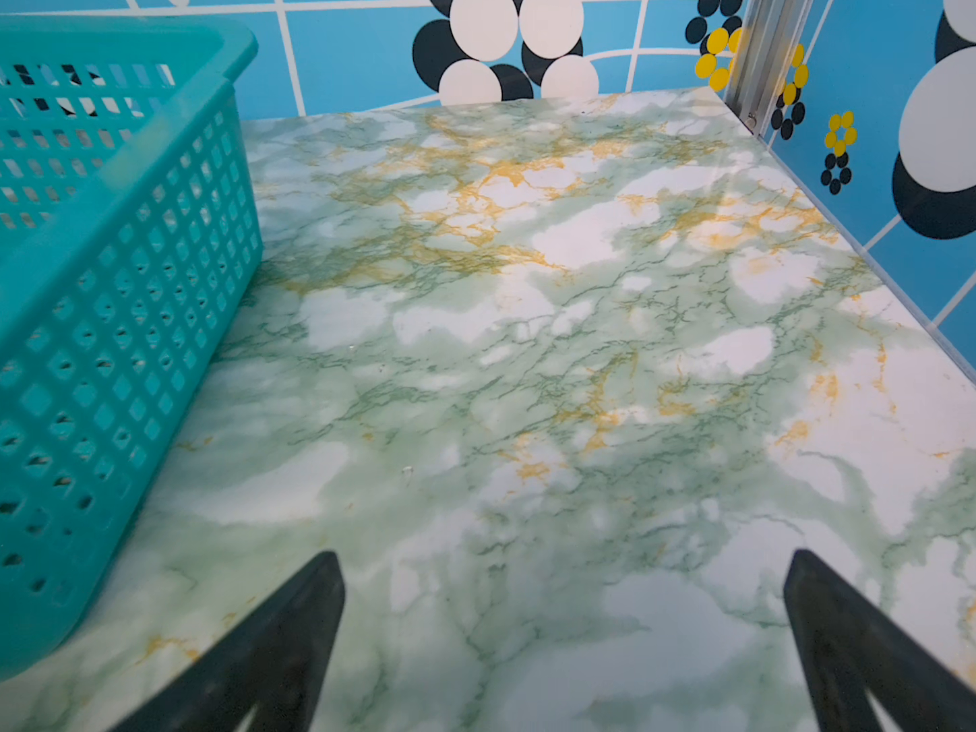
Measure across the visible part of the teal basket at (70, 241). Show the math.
True size: about 25.3 cm
Edge pixels: (70, 17), (70, 630)
Size in pixels = 630 - 17 = 613 px
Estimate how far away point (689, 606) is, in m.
0.163
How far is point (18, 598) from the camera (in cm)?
13.1
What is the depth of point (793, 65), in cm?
43.2
